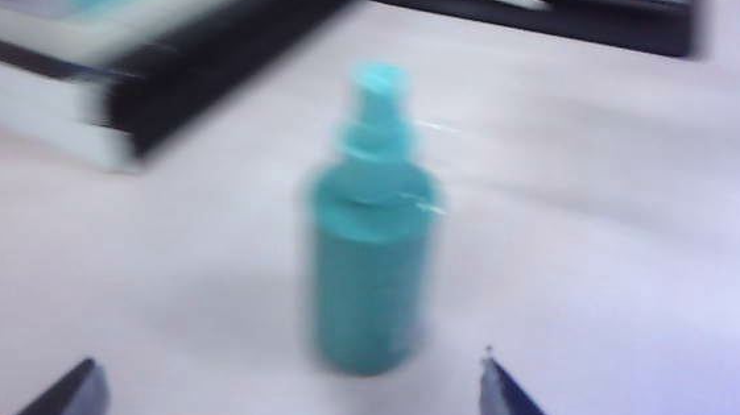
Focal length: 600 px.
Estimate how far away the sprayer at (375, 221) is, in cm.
18.8
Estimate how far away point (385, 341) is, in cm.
21.2
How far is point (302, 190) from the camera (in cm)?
31.1
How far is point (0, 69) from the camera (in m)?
0.31
